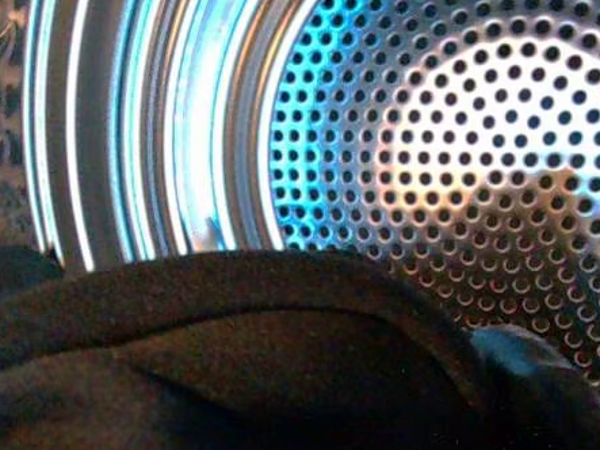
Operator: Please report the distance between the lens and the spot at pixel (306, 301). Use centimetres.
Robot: Around 6.4 cm.
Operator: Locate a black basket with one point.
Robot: No black basket in this image.
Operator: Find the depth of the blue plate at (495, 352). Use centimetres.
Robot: Not in the image.
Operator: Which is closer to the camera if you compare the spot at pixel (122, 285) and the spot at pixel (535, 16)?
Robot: The spot at pixel (122, 285).
